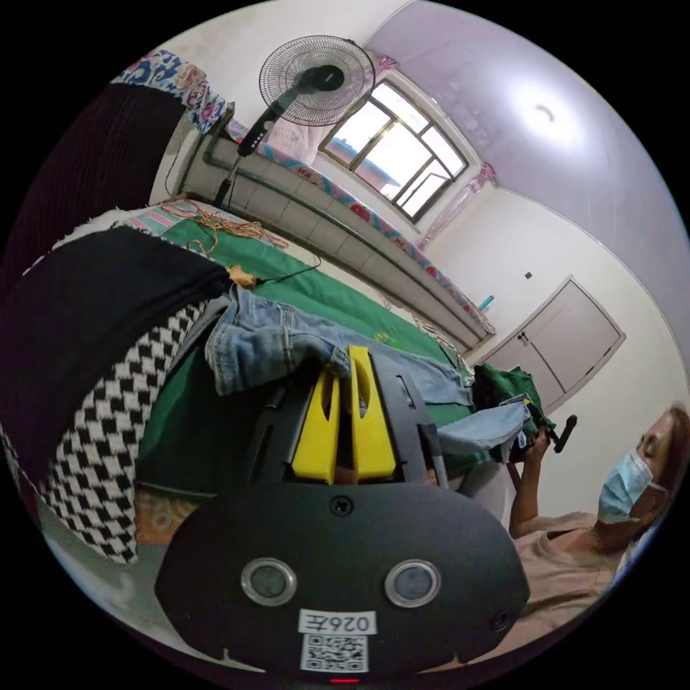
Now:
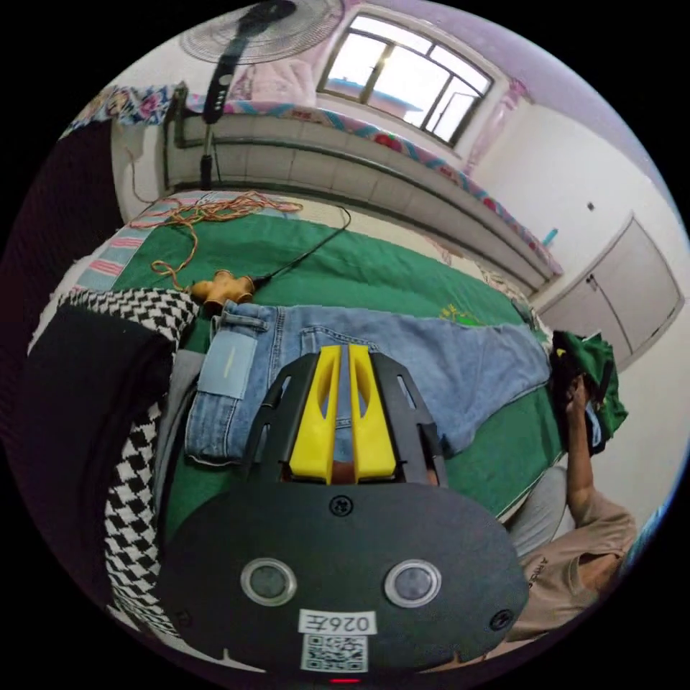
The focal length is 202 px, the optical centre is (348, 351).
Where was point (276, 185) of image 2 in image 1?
[267, 222]
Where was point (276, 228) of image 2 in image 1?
[270, 253]
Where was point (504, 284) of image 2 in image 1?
[435, 334]
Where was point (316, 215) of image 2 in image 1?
[297, 254]
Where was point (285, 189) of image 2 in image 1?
[273, 229]
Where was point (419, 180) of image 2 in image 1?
[377, 245]
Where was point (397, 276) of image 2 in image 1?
[347, 306]
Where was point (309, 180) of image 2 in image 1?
[293, 227]
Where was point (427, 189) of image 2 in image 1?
[382, 253]
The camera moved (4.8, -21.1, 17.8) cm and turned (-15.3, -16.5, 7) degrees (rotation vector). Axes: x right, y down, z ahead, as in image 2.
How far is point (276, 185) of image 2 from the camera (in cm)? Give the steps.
In image 1: (267, 222)
Lens distortion: too large to triangulate
Estimated depth ≈ 97.8 cm
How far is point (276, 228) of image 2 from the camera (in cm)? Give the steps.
In image 1: (270, 253)
Lens distortion: too large to triangulate
Estimated depth ≈ 55.1 cm
